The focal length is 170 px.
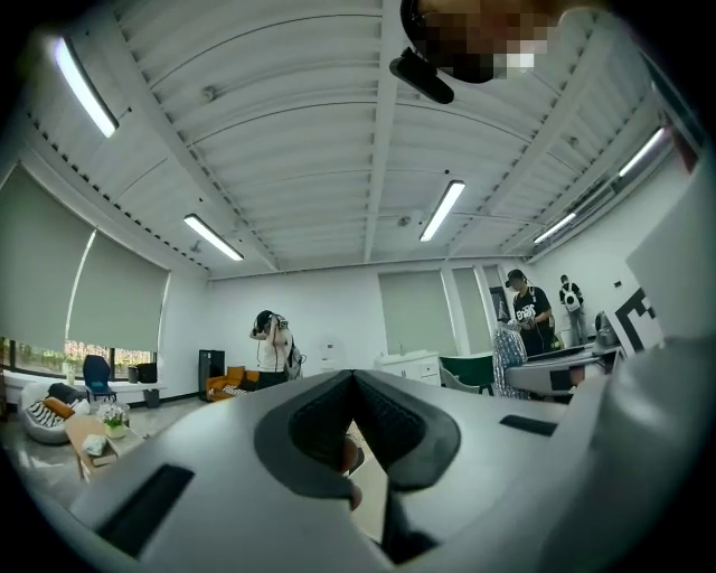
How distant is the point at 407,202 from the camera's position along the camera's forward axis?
6.883 ft

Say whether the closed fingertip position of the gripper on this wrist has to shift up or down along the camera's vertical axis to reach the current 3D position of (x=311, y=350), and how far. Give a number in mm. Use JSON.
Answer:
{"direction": "down", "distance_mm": 1134}

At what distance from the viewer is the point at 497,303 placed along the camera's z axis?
11.035ft

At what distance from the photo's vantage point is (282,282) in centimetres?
330.9

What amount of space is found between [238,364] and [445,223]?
15.210 ft

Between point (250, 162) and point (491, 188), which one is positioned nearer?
point (250, 162)

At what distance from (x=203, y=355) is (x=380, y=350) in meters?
3.397

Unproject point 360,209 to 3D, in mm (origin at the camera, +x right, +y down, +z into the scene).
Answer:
(95, -1038, 2189)

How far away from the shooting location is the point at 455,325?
3.154 m

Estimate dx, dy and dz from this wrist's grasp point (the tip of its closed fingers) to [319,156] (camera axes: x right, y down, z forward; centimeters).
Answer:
(-34.2, -131.4, 127.6)

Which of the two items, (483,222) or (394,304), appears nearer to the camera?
(483,222)

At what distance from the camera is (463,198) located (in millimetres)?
2026

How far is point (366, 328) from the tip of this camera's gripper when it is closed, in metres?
3.059

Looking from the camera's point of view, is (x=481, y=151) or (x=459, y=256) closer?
(x=481, y=151)

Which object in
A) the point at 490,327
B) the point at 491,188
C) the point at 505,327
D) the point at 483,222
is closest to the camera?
the point at 505,327

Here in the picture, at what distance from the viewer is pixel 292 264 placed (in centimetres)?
329.1

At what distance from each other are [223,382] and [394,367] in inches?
116.99

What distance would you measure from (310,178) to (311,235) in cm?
108.8

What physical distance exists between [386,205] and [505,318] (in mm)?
3851

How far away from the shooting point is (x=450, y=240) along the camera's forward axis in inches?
122.91

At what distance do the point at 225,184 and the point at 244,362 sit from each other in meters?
3.020

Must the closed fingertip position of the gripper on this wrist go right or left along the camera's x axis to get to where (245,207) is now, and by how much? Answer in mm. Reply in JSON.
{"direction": "left", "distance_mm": 1395}

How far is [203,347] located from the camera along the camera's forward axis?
2754 mm

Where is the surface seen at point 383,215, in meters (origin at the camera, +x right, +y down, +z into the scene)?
(0.398, -0.955, 2.174)

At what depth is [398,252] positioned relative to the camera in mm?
3396

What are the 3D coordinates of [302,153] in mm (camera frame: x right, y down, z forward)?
(-488, -1259, 1332)

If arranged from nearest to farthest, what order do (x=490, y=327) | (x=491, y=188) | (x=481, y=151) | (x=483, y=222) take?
(x=481, y=151), (x=491, y=188), (x=483, y=222), (x=490, y=327)
